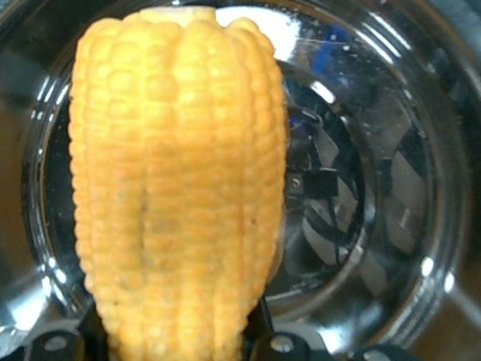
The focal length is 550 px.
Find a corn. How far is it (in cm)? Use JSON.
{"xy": [178, 114], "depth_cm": 10.9}
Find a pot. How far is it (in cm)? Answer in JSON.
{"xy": [447, 203], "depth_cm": 21.1}
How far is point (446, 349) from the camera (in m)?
0.191
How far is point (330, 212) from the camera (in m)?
0.253
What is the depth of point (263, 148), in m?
0.118
